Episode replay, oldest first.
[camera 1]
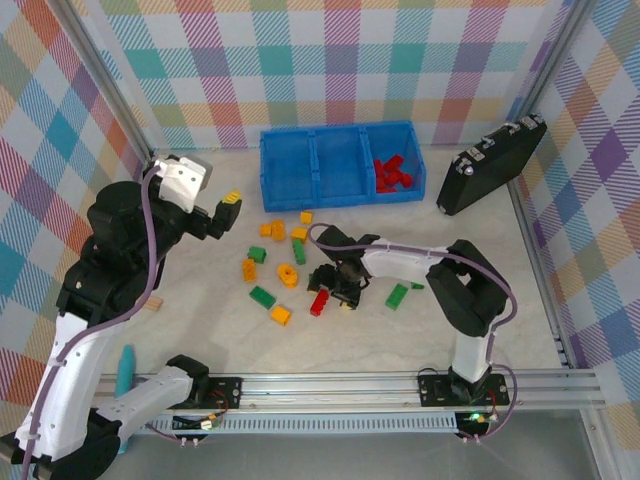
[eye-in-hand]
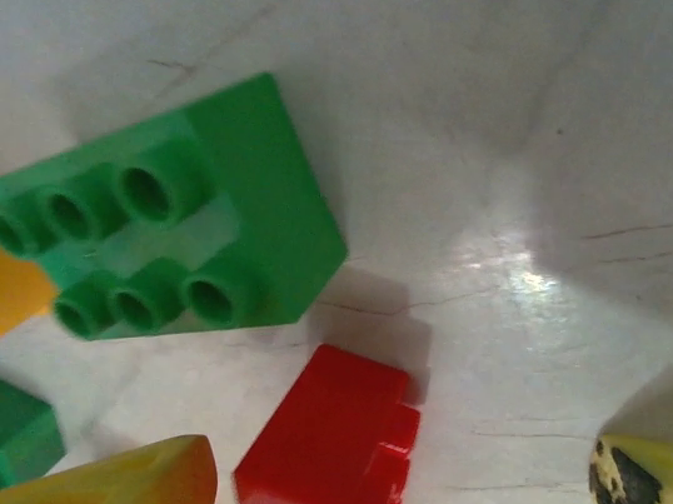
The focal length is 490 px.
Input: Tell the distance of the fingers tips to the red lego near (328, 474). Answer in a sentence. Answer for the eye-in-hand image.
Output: That's about 0.020 metres.
